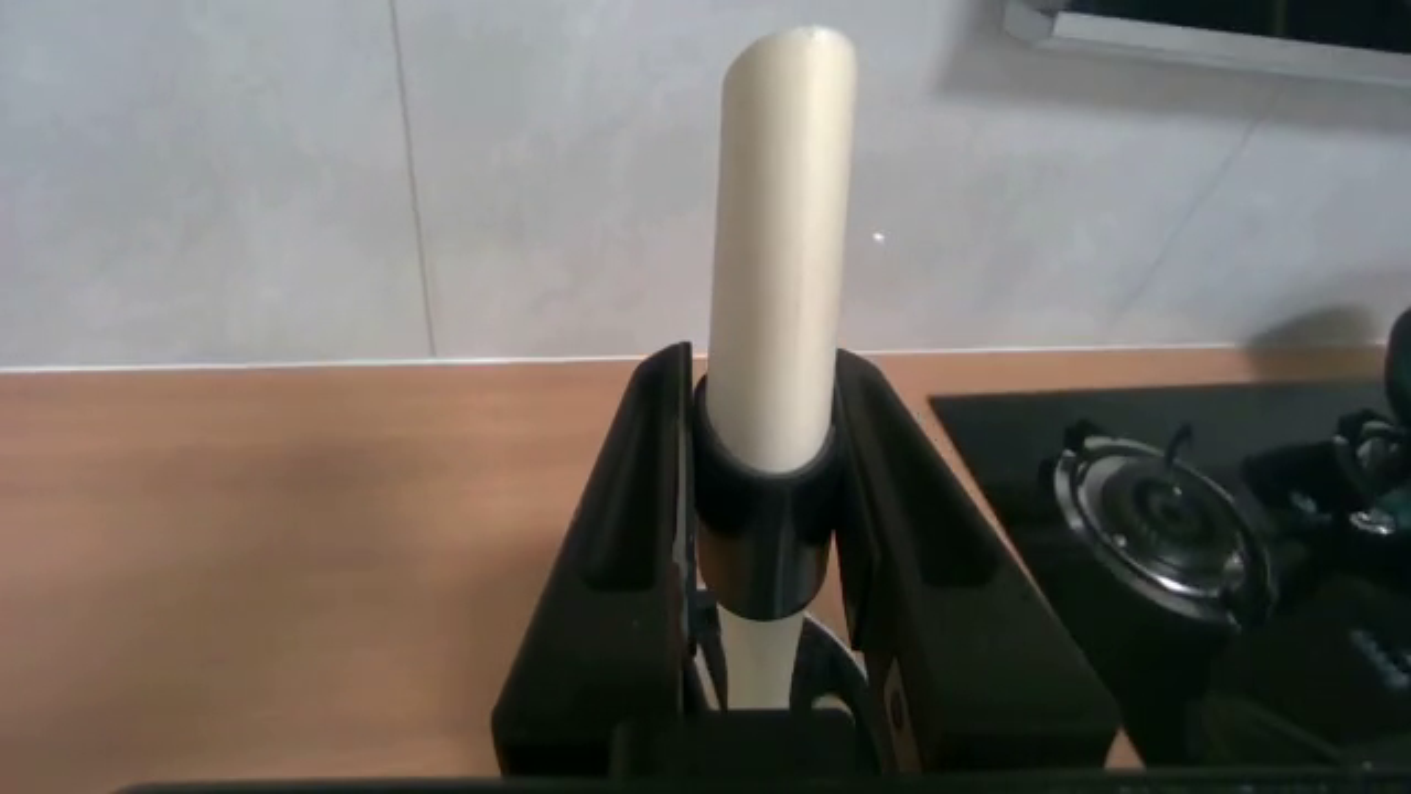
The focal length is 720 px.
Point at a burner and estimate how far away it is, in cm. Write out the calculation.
Location: (1187, 565)
Opposite edges: (1089, 435), (1239, 622)
Apparent span = √((1239 − 1089)² + (622 − 435)²) = 240 px
Actual span ≈ 20.4 cm
Depth = focal length × actual span ÷ apparent span = 720 × 20.4 ÷ 240 = 61.2 cm
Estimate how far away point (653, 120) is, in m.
0.569
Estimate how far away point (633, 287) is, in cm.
69.2
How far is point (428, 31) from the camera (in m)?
0.486
